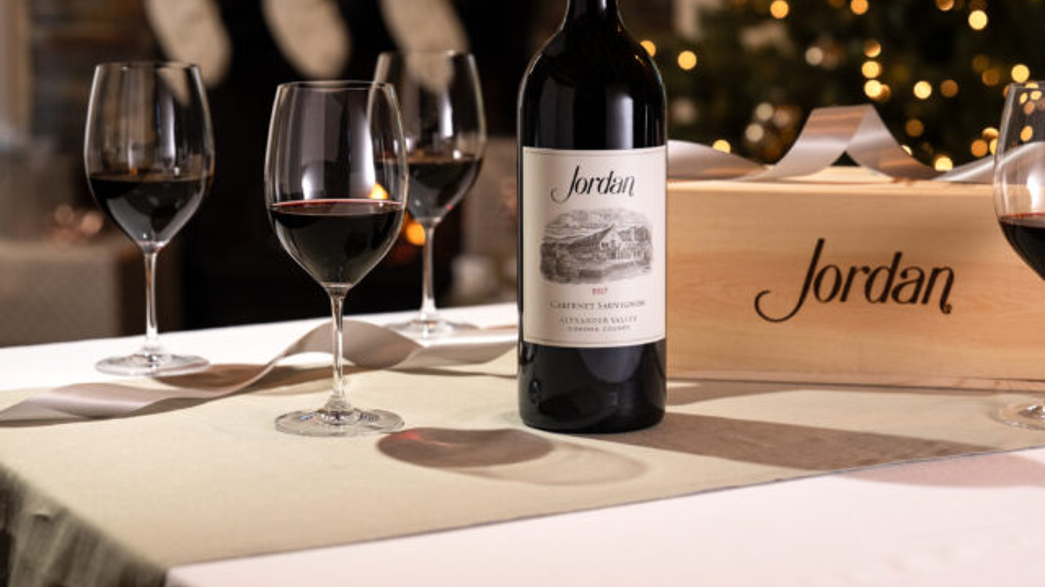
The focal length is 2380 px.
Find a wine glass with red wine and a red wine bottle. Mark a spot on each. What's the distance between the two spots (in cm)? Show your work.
Wine glass with red wine: pixel (335, 212), depth ≈ 149.8 cm
Red wine bottle: pixel (590, 203), depth ≈ 147.9 cm
Gap across the image ≈ 16.1 cm
Depth gap = 149.8 - 147.9 = 1.9 cm
Straight-line distance = sqrt(gap across the image^2 + depth gap^2) = sqrt(16.1^2 + 1.9^2) = 16.2 cm
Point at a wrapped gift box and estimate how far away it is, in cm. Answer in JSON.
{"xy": [882, 289], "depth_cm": 168.0}
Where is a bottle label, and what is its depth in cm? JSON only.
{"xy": [594, 247], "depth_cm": 148.5}
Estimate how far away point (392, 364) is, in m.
1.705
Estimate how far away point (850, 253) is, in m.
1.679
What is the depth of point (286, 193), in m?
1.500
